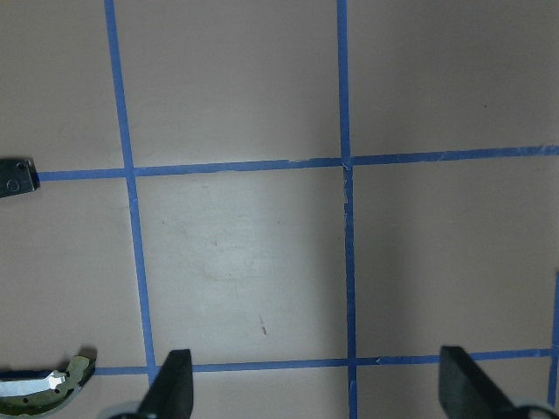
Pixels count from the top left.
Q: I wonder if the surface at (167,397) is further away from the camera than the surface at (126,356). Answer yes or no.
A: No.
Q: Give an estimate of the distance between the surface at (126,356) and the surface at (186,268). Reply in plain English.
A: The distance from the surface at (126,356) to the surface at (186,268) is 5.3 inches.
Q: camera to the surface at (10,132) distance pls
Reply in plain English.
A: Looking through the camera, the surface at (10,132) is about 17.4 inches away.
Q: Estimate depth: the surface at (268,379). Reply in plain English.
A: The camera is separated from the surface at (268,379) by 19.3 inches.
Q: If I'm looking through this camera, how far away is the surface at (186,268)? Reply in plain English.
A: The estimated depth of the surface at (186,268) from the camera is 18.4 inches.
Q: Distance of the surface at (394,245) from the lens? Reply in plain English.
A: Looking through the camera, the surface at (394,245) is about 18.1 inches away.
